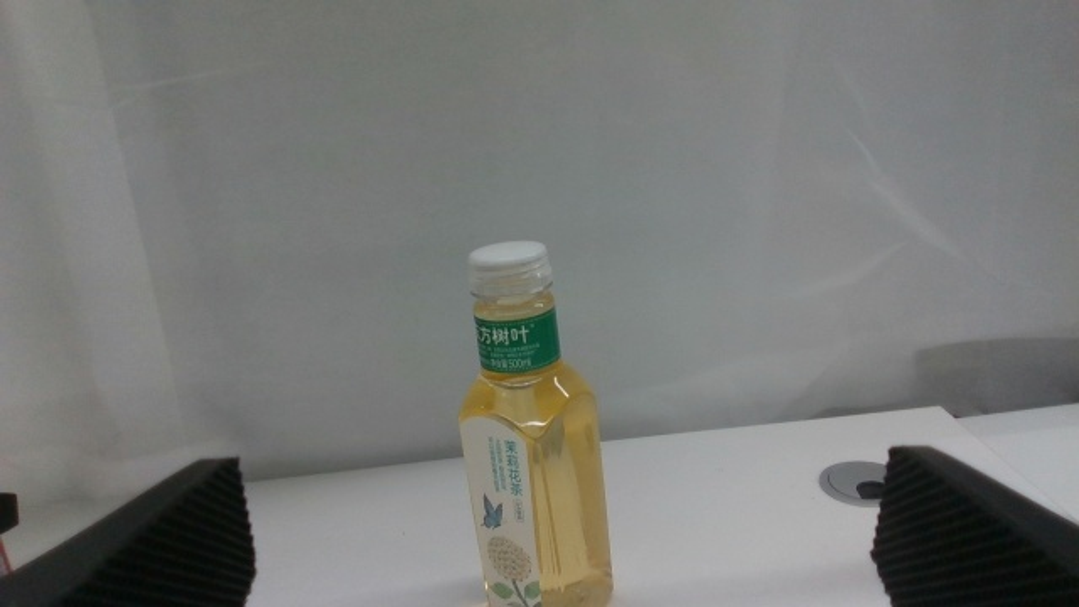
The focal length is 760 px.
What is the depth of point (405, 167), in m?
0.556
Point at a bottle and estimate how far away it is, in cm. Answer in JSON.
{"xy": [530, 420], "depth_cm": 35.6}
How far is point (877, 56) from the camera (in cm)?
55.0
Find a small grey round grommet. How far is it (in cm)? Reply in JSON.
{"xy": [852, 479], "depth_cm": 50.8}
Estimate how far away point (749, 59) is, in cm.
54.3
